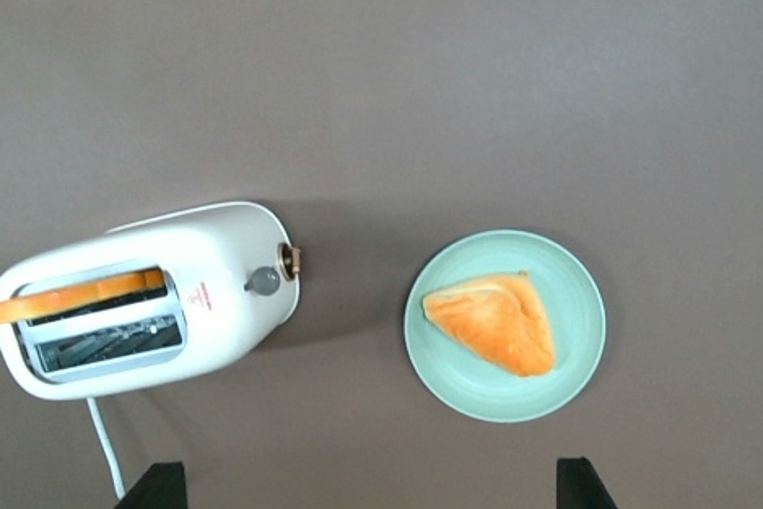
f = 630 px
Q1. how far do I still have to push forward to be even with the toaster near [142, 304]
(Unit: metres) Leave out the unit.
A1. 0.36

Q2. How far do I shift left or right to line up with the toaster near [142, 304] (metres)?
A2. left 0.22

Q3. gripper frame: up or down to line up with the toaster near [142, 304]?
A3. down

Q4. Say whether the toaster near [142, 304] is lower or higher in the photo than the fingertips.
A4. higher

